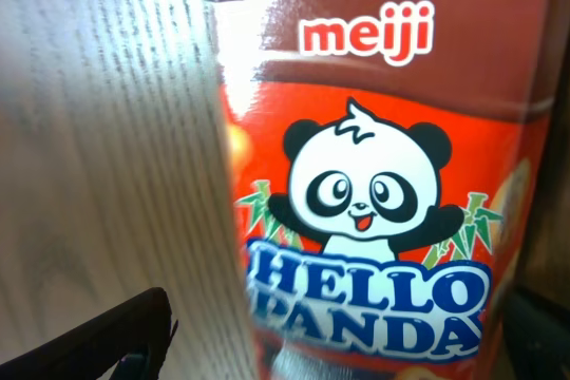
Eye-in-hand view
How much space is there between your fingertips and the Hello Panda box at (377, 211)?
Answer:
3.9cm from the fingertips.
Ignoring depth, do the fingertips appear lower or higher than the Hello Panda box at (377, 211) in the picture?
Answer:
The fingertips are lower in the picture.
